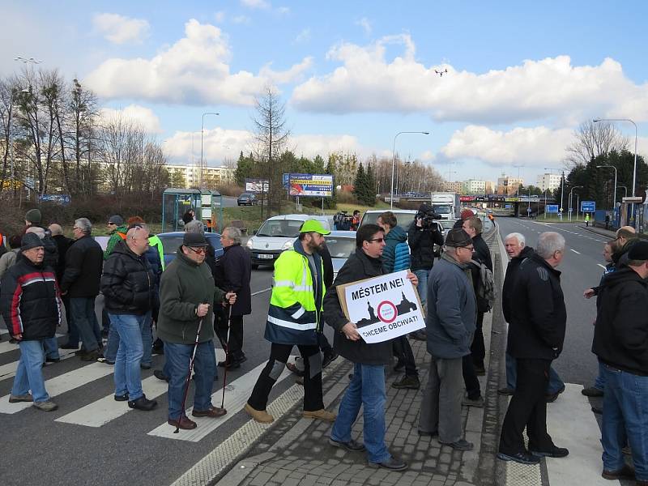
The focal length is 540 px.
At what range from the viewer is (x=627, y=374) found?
401 cm

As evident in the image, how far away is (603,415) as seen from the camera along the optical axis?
433 cm

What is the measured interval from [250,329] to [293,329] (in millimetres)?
4678

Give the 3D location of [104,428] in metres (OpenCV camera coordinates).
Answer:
(-2.09, 1.76, 5.18)

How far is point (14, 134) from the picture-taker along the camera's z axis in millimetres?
32156

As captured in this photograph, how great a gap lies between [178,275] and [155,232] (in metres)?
29.3

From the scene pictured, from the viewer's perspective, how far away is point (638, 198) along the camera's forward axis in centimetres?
3612

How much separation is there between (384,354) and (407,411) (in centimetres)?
155

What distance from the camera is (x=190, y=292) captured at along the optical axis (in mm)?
4918

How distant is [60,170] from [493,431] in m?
37.3

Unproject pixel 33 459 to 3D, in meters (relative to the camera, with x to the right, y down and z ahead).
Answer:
(-2.40, 1.79, 4.49)

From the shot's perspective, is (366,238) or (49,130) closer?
(366,238)

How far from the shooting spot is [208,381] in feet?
17.5

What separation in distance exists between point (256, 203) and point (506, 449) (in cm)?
5534

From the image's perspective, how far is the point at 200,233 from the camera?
16.5 ft

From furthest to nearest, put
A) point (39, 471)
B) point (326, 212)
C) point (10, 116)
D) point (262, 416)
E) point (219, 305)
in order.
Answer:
1. point (326, 212)
2. point (10, 116)
3. point (219, 305)
4. point (262, 416)
5. point (39, 471)

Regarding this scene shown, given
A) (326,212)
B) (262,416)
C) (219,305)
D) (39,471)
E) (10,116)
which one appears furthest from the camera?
(326,212)

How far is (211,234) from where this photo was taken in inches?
527

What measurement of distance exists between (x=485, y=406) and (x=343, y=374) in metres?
1.81

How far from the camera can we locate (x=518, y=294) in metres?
4.38

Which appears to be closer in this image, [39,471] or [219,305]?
[39,471]

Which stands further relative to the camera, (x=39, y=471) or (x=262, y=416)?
(x=262, y=416)

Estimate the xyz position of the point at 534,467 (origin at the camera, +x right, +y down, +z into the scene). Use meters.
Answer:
(1.70, 1.82, 4.40)
